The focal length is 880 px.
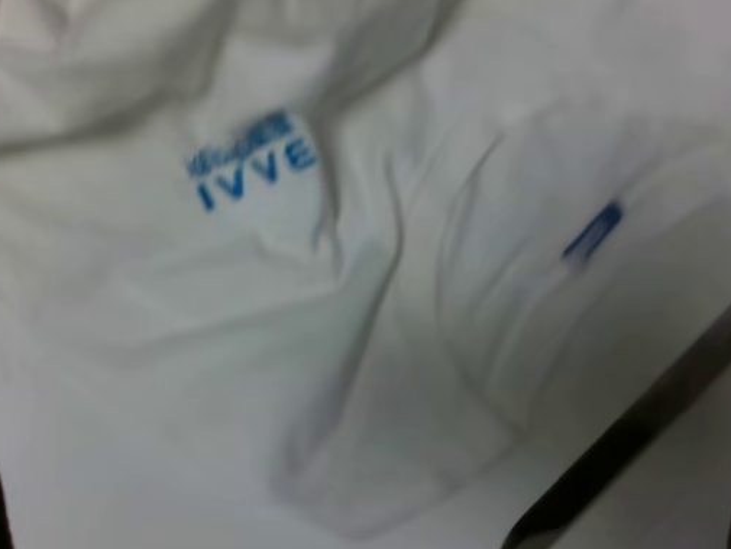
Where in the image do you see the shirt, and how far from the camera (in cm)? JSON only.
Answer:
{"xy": [297, 297], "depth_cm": 34.3}

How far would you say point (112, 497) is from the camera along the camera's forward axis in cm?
32.1

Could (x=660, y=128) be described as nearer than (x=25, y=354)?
No

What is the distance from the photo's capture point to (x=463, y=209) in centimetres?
36.6

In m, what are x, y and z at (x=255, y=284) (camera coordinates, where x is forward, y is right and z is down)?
(0.340, -0.043, 0.004)

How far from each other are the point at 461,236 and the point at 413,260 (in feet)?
0.08

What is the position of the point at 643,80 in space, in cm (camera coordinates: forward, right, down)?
(39.6, 12.2, -8.5)

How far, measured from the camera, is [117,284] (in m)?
0.33

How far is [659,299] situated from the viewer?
1.269 ft

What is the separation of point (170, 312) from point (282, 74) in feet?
0.33

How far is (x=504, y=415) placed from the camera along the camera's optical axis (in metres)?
0.36

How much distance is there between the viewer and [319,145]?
1.102ft

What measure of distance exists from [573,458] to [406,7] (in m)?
0.20

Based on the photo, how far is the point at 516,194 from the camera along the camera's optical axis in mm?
373

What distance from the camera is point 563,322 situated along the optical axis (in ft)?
1.22

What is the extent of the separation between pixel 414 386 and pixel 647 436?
0.352 feet
